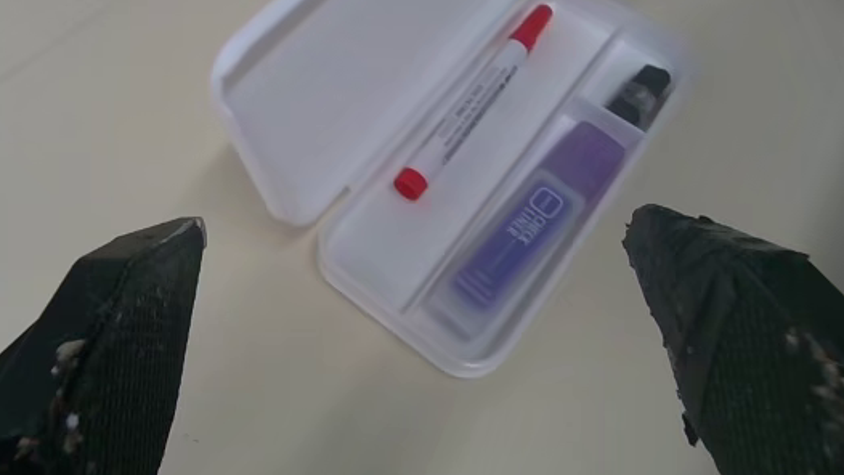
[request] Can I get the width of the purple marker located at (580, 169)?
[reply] Something like 23 millimeters.
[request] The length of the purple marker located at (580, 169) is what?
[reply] 106 millimeters or so.
